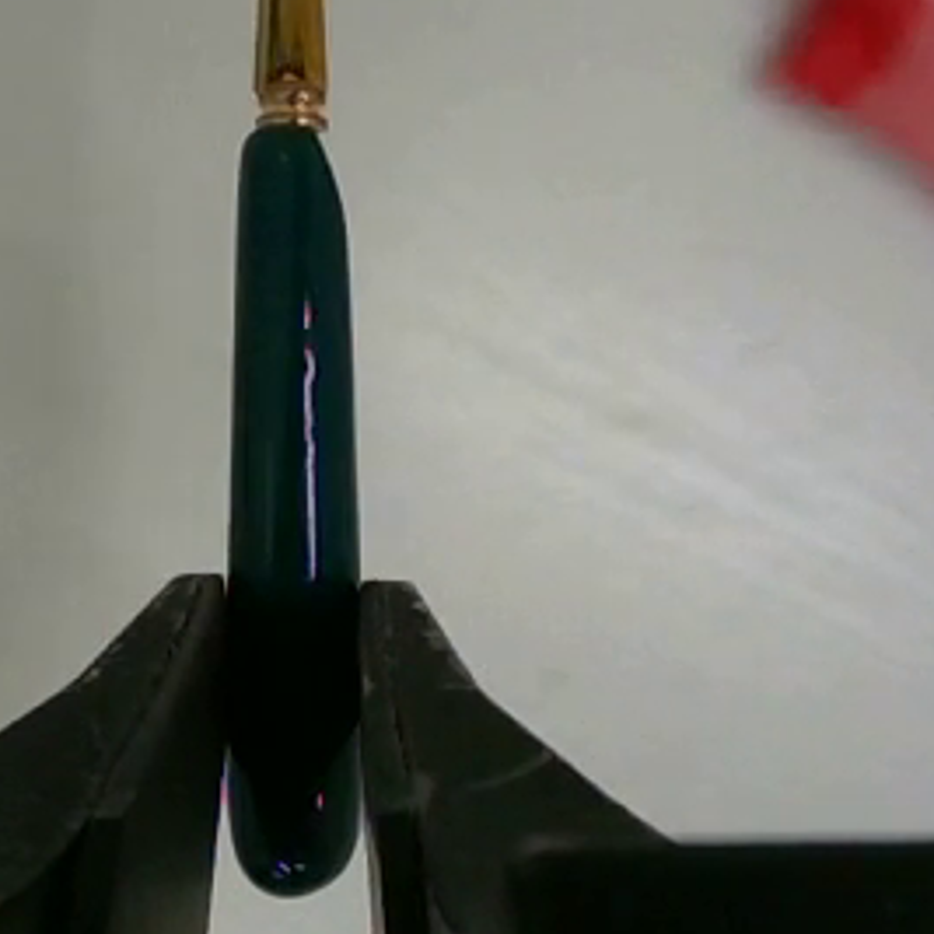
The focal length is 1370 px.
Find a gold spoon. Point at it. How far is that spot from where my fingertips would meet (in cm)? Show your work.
Where the fingertips would meet: pixel (315, 610), depth ≈ 14.9 cm
Gold spoon: pixel (292, 372), depth ≈ 13.9 cm
Forward = object depth - fingertip depth = 13.9 - 14.9 = -1.0 cm
Right of the fingertips ≈ -0.2 cm
Down from the fingertips ≈ -2.5 cm
Straight-line distance = √(forward² + right² + down²) = √((-1.0)² + (-0.2)² + (-2.5)²) = 2.7 cm
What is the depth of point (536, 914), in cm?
3.4
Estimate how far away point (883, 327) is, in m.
0.26
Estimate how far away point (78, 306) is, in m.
0.23
